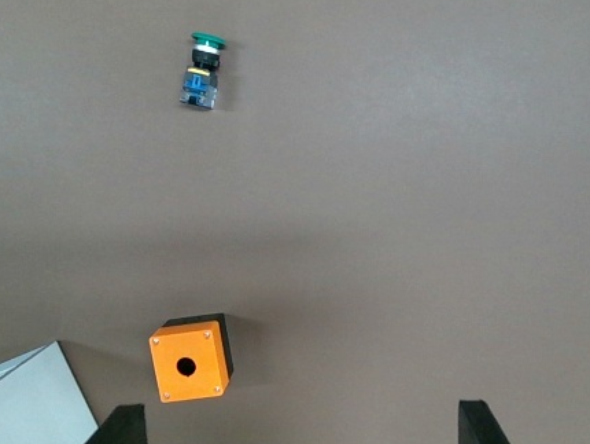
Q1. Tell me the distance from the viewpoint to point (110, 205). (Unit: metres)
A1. Approximately 0.652 meters

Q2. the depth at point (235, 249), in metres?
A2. Approximately 0.646 meters

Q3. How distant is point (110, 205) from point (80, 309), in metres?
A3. Approximately 0.136 meters

